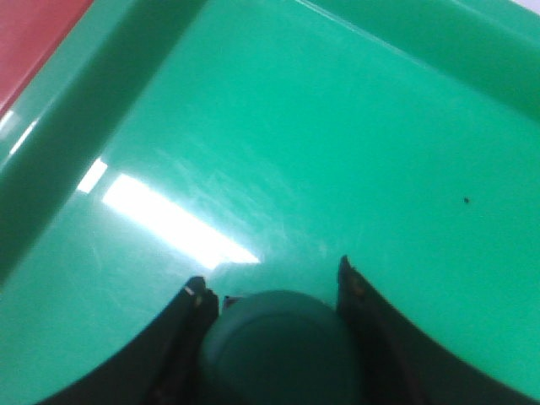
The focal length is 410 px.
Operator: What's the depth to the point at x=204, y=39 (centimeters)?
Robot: ~19.6 cm
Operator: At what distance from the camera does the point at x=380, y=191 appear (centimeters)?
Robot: ~18.1 cm
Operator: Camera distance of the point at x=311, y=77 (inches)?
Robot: ~7.6 in
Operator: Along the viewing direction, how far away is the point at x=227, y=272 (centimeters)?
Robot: ~17.3 cm
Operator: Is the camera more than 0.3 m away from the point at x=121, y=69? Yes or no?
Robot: no
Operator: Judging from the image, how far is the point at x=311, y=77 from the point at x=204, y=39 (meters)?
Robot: ~0.053 m
